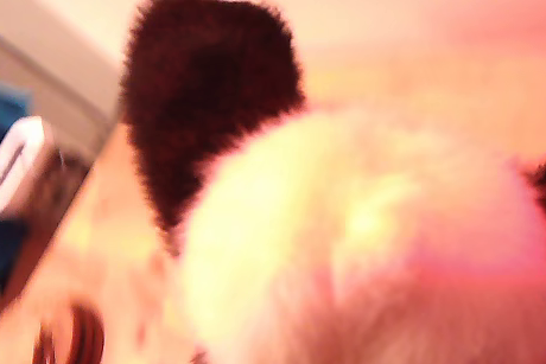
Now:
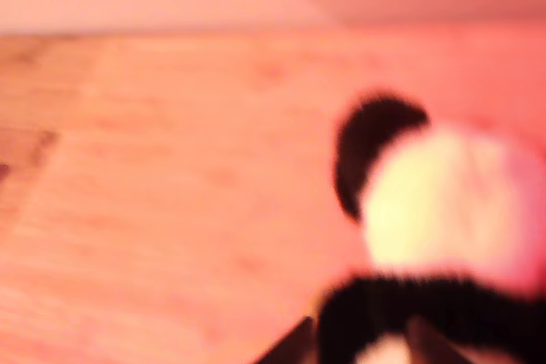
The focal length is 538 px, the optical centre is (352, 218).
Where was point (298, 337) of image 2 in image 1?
on the gripper
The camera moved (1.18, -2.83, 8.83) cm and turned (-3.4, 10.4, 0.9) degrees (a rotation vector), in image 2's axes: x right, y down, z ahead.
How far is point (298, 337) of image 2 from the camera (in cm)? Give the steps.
Match in image 1: it moves with the camera, so can't triangulate
Estimated depth ≈ 11.6 cm
